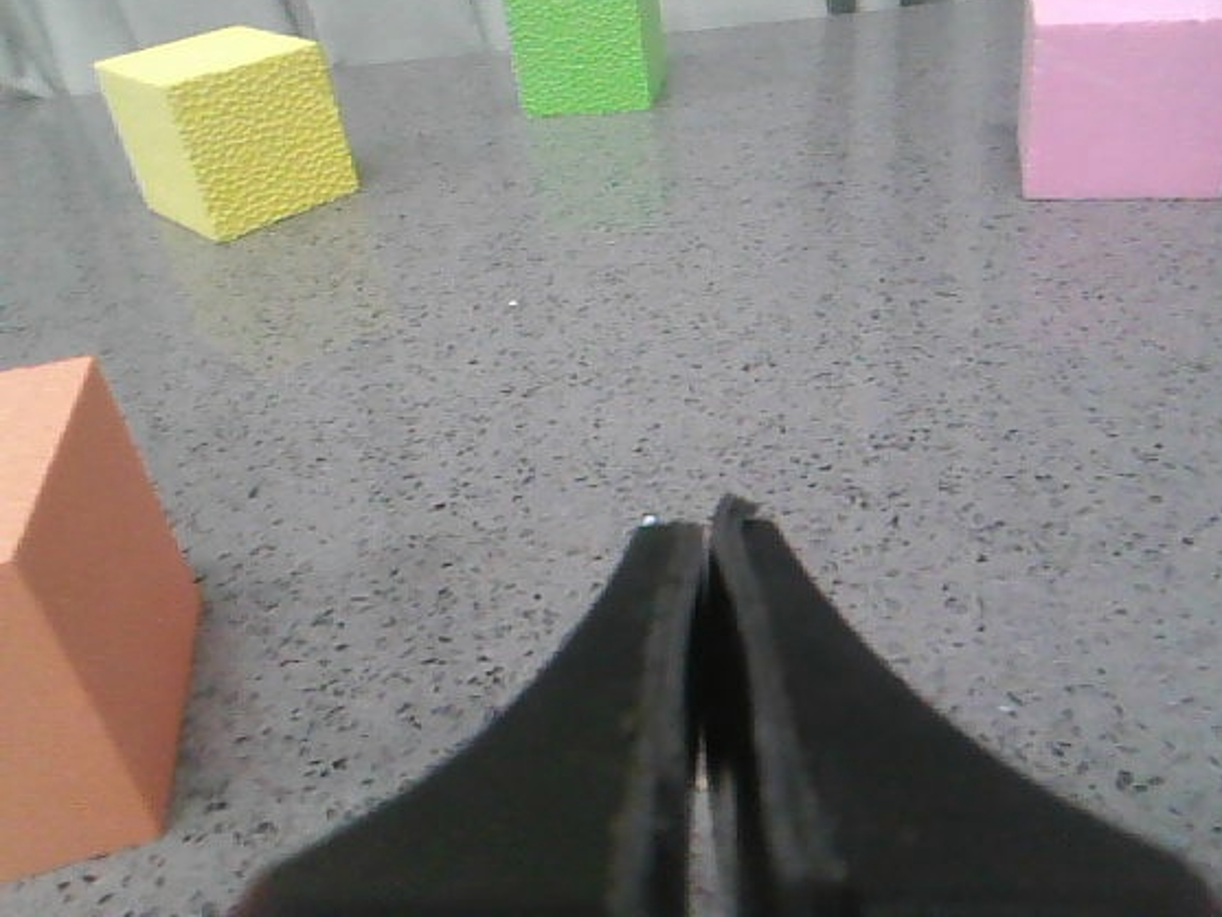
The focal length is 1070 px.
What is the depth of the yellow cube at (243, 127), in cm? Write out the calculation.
True size ≈ 8.3 cm
Opposite edges: (130, 160), (335, 102)
Apparent size = √((335 - 130)² + (160 - 102)²) = 213 px
Depth = focal length × true size / apparent size = 1070 × 8.3 / 213 = 41.7 cm
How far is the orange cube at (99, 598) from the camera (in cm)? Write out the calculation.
True size ≈ 8.2 cm
Opposite edges: (99, 371), (99, 852)
Apparent size = 852 - 371 = 481 px
Depth = focal length × true size / apparent size = 1070 × 8.2 / 481 = 18.2 cm
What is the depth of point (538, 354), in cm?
30.5
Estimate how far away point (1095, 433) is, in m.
0.25
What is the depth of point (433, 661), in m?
0.21
